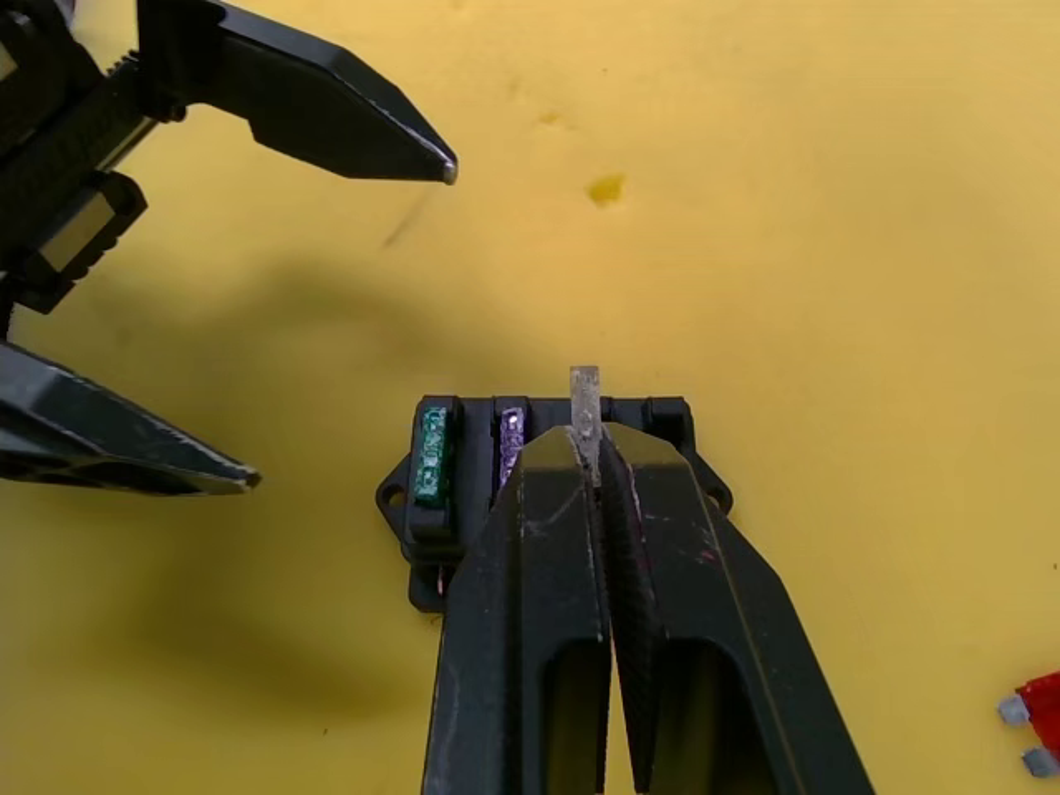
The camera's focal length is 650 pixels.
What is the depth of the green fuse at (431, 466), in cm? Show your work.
True size ~ 2.1 cm
Edges: (428, 507), (436, 408)
Size in pixels = sqrt((436 - 428)**2 + (507 - 408)**2) = 99 px
Distance from the camera = focal length * true size / size in pixels = 650 * 2.1 / 99 = 13.8 cm
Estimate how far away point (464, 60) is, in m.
0.230
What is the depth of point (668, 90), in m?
0.220
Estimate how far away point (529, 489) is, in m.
0.075
